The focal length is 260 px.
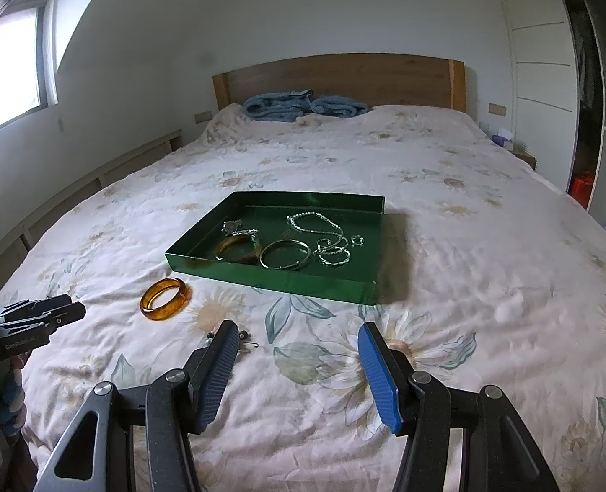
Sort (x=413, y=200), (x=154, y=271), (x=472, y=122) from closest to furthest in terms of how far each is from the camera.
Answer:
(x=154, y=271) → (x=413, y=200) → (x=472, y=122)

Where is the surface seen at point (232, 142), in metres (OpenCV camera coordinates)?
(-0.378, -0.563, 1.287)

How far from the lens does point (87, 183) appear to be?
115.5 cm

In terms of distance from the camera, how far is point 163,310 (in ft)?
0.961

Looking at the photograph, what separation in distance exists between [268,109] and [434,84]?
1156 mm

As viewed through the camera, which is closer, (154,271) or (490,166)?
(154,271)

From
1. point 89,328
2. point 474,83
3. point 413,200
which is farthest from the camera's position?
point 474,83

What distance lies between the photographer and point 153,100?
1.579 m

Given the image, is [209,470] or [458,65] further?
[458,65]

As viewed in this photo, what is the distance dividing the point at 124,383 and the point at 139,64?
2191 millimetres

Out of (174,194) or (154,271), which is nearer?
(154,271)

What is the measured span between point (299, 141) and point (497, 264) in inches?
36.64

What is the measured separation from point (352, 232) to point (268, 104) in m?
1.348

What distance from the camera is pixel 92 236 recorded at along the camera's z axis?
0.522 meters

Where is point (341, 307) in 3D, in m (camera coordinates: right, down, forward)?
(0.042, 0.067, 0.276)

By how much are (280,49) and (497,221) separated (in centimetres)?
185.5

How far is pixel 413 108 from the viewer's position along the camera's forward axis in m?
1.323

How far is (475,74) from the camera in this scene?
127.3 cm

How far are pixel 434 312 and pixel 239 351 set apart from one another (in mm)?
210

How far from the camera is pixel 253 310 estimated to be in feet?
0.937

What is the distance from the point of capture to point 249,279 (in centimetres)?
31.4

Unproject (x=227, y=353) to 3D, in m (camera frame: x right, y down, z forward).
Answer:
(-0.030, 0.043, 0.094)

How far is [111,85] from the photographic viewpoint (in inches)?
45.08
